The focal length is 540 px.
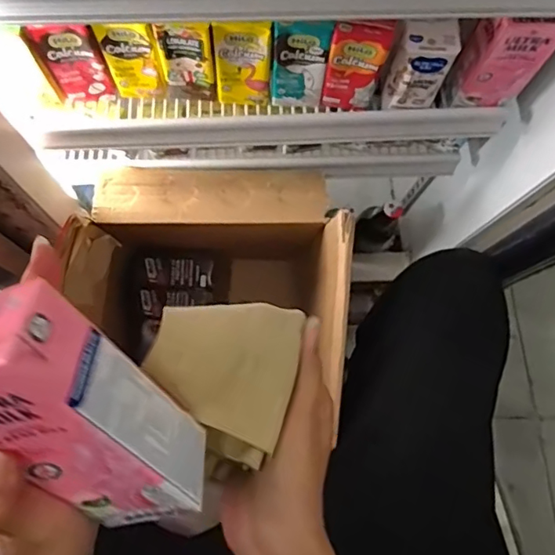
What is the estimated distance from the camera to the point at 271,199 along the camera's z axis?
616 millimetres

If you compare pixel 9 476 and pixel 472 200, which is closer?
pixel 9 476

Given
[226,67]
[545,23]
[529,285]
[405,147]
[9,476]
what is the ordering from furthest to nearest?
[529,285] → [405,147] → [226,67] → [545,23] → [9,476]

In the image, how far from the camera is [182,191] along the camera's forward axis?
2.018ft

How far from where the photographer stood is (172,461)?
252 millimetres

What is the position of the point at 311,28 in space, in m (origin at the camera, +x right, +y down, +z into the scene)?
(0.028, -0.207, 0.422)

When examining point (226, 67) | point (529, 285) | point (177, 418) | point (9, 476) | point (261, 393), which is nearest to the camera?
point (9, 476)

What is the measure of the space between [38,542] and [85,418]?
7.5cm

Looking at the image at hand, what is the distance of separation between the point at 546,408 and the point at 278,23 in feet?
3.37

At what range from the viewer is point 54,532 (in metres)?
0.25

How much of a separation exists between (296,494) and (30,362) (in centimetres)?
17.6

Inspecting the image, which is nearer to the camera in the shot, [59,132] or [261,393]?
[261,393]

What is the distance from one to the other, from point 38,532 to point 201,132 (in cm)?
39.7

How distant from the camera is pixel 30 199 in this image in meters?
0.55

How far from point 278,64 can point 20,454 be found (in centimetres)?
37.9

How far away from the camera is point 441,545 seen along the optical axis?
1.713 feet

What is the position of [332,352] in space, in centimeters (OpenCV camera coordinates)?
(4.9, 6.5, 52.2)

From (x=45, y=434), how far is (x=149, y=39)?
35.0cm

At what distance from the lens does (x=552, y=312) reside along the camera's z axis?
115.6 cm

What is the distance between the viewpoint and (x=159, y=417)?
0.816 feet

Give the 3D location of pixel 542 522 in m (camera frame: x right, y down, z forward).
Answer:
(0.456, 0.414, 1.060)

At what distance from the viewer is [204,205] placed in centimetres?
60.7

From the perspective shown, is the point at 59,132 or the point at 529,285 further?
the point at 529,285
